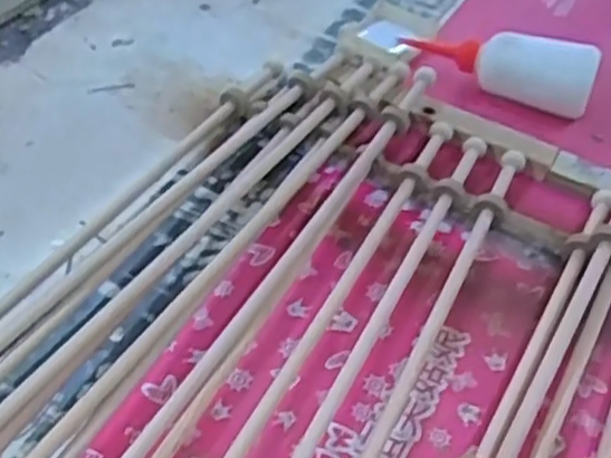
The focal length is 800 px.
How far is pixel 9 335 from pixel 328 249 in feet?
0.76

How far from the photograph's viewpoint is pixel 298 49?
0.77m

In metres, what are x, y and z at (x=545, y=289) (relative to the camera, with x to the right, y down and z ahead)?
(0.173, 0.044, 0.580)

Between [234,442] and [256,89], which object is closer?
[234,442]

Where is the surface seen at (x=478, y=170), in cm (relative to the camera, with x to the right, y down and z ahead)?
(14.1, -4.8, 65.8)

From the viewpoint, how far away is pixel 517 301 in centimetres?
57.3

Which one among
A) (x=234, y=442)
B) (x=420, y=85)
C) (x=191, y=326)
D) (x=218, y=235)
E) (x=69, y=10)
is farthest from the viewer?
(x=69, y=10)

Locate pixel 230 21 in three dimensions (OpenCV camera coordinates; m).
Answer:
(-0.075, -0.208, 0.805)

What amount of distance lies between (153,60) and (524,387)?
17.48 inches

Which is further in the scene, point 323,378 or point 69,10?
point 69,10

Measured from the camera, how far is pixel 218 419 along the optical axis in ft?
1.61

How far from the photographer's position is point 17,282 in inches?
21.68

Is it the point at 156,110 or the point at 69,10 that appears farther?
the point at 69,10

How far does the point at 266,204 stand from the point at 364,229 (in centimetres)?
7.9

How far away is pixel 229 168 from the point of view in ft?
2.13

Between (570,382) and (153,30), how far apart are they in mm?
499

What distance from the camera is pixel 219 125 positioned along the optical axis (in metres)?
0.68

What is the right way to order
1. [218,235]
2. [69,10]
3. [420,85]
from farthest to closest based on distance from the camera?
[69,10] → [420,85] → [218,235]

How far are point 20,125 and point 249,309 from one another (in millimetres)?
287

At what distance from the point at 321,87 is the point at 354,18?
17.6cm

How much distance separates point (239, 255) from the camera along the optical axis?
580 millimetres

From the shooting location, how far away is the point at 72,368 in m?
0.50

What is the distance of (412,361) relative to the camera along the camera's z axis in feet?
1.74
